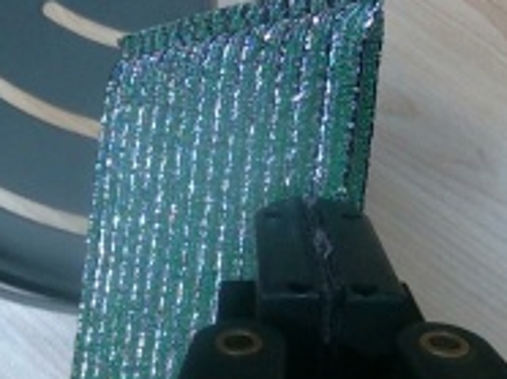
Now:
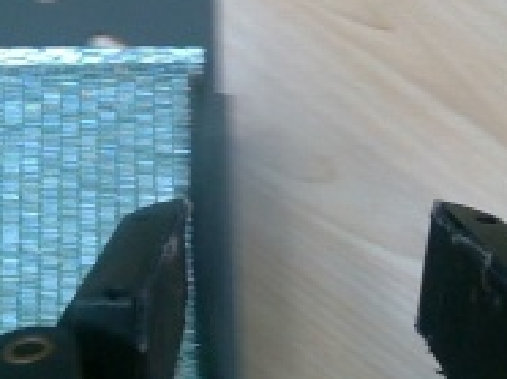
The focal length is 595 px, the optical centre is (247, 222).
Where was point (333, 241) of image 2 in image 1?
hidden
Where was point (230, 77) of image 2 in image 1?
out of view
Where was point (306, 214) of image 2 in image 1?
hidden
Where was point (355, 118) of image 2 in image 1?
out of view
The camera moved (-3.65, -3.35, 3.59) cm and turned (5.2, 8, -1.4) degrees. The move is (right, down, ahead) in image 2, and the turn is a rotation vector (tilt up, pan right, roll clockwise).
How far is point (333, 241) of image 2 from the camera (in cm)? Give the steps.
Match in image 1: hidden, so can't triangulate
Estimated depth ≈ 21.3 cm
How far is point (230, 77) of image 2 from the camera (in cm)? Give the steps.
Match in image 1: out of view, so can't triangulate
Estimated depth ≈ 22.1 cm
